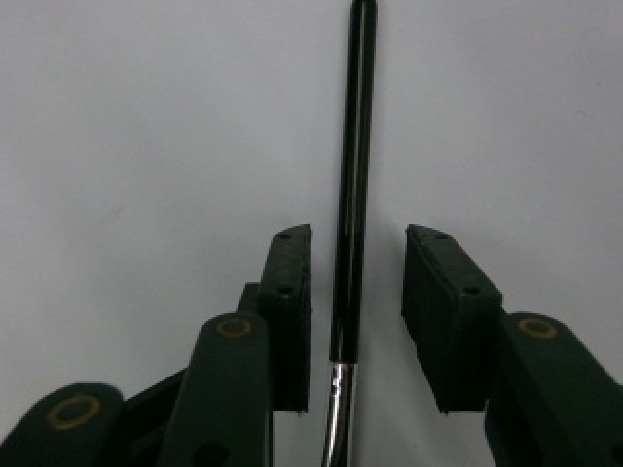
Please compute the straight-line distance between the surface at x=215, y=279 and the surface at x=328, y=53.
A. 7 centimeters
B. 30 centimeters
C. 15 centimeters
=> A
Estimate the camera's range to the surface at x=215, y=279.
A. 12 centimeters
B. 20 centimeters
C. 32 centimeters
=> A
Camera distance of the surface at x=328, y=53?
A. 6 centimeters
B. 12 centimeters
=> B
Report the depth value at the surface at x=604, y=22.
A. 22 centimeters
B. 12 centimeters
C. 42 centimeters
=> B
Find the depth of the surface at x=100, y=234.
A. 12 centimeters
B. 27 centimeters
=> A
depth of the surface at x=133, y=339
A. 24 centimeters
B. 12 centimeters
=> B
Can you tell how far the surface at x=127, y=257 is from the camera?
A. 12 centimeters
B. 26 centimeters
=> A
